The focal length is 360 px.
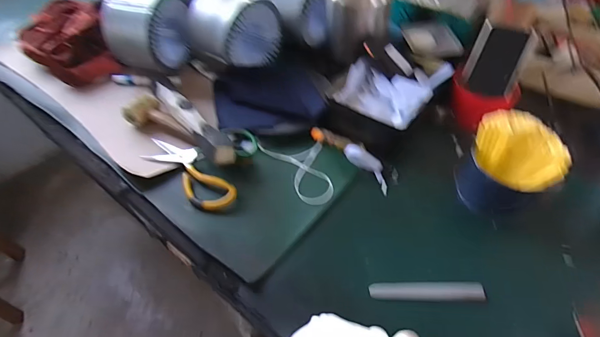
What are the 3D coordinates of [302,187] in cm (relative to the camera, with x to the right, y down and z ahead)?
(0.4, 2.9, 53.8)

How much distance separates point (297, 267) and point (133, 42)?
0.536 metres

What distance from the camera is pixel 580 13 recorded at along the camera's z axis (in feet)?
2.452

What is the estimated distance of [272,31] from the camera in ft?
2.391

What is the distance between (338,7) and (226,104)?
27.7 cm

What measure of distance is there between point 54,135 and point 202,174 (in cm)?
32.0

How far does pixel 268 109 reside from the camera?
2.034 ft

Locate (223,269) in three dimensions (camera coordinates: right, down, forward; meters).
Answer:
(-0.096, 0.126, 0.450)

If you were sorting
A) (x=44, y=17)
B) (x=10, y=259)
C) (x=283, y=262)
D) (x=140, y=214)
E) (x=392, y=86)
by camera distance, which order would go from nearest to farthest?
(x=283, y=262) → (x=140, y=214) → (x=392, y=86) → (x=44, y=17) → (x=10, y=259)

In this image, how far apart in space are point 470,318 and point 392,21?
67.7cm

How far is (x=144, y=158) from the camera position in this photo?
0.586m

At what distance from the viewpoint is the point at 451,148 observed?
60.6 centimetres

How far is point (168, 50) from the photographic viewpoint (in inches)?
28.13

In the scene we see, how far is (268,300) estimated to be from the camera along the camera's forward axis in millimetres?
419

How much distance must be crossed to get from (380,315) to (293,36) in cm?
57.1

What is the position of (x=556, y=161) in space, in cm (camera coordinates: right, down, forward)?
(31.8, -0.9, 44.6)

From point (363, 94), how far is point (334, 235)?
27.6cm

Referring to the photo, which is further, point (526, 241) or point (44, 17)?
point (44, 17)

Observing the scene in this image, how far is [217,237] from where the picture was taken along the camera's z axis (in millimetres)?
482

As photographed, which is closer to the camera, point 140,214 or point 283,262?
point 283,262

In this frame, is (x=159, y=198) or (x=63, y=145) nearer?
(x=159, y=198)

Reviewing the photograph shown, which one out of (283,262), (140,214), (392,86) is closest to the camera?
(283,262)

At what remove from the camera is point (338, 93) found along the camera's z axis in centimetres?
62.0
